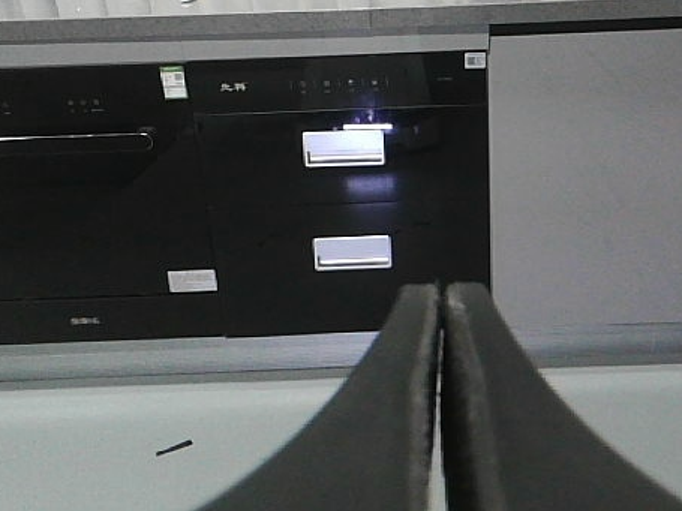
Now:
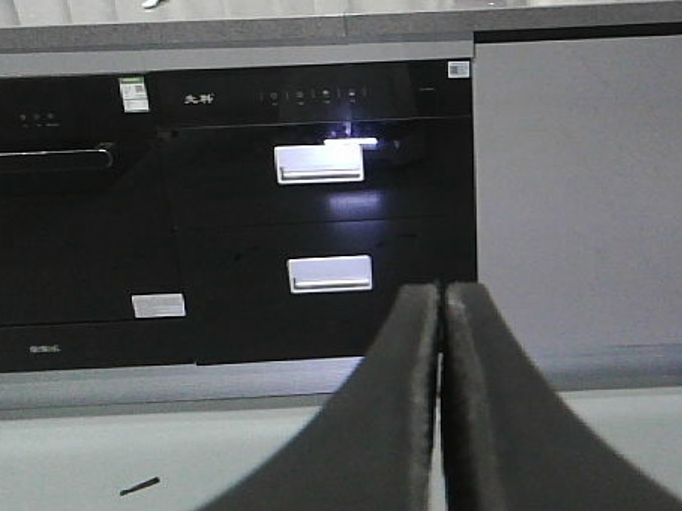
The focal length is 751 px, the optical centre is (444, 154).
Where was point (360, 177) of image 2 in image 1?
[381, 161]
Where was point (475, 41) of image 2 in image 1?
[491, 33]
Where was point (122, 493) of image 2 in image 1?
[158, 454]
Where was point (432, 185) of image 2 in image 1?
[449, 169]
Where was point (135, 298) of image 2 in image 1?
[171, 274]
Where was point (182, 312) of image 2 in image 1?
[213, 287]
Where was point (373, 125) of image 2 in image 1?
[395, 112]
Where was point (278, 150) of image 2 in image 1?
[305, 135]
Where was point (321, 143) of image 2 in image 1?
[342, 128]
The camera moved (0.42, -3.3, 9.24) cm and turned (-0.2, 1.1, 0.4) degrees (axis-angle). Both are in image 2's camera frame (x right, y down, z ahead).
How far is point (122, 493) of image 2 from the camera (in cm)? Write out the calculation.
In image 1: (158, 454)
Lens distortion: small
Corrected for the turn = (158, 454) rotated by (0.2, -1.1, -0.4) degrees = (144, 455)
Disparity in y = 455 − 493 = -38 px
Pixels from centre = 455 − 154 = 301 px
Depth = (focal length × move down − pixels from centre × move ahead) / disparity = (751 × (-3.3) − 301 × 9.24) / (-38) = (-2478.3 − 2781.24) / (-38) = -5259.54 / (-38) = 138.4 cm
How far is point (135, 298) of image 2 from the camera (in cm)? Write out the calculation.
In image 1: (171, 274)
Lens distortion: small
Corrected for the turn = (171, 274) rotated by (0.2, -1.1, -0.4) degrees = (156, 274)
Disparity in y = 274 − 298 = -24 px
Pixels from centre = 274 − 154 = 120 px
Depth = (focal length × move down − pixels from centre × move ahead) / disparity = (751 × (-3.3) − 120 × 9.24) / (-24) = (-2478.3 − 1108.8) / (-24) = -3587.1 / (-24) = 149.5 cm
